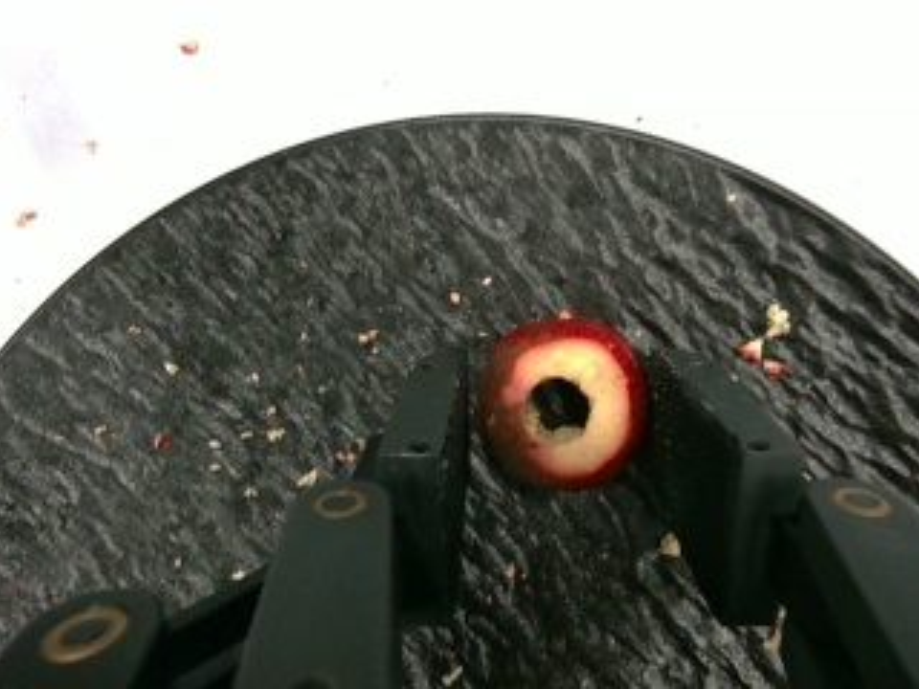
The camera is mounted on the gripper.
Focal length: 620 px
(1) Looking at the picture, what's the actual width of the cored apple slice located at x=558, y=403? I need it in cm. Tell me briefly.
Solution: The cored apple slice located at x=558, y=403: about 2.3 cm.
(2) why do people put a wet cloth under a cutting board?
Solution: it stops the board from sliding around while they chop.
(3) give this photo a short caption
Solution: robot gripper around a cored red fruit
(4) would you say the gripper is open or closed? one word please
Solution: open
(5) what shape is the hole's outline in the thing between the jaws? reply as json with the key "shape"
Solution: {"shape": "roughly round"}
